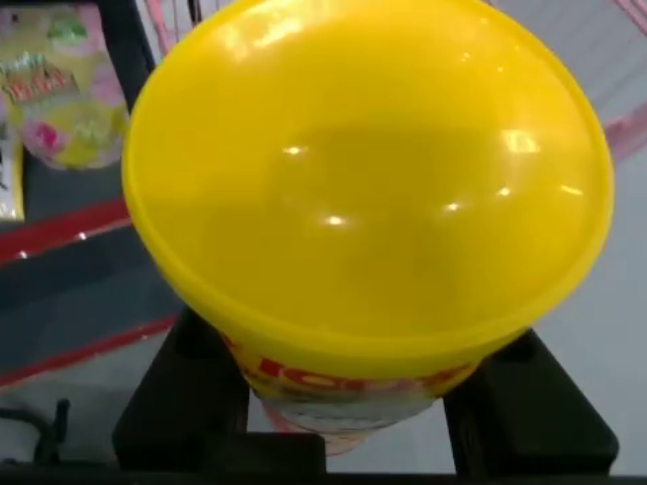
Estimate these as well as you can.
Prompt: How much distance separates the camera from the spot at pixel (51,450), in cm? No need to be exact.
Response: I'd say 85cm.

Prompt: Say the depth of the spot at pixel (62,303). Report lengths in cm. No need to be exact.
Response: That's 90cm.

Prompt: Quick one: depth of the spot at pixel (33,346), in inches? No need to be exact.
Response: Its depth is about 34in.

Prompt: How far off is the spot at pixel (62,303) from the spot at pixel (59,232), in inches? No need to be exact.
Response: Somewhere around 16in.

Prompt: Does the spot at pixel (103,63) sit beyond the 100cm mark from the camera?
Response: no

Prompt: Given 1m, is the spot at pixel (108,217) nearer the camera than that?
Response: yes

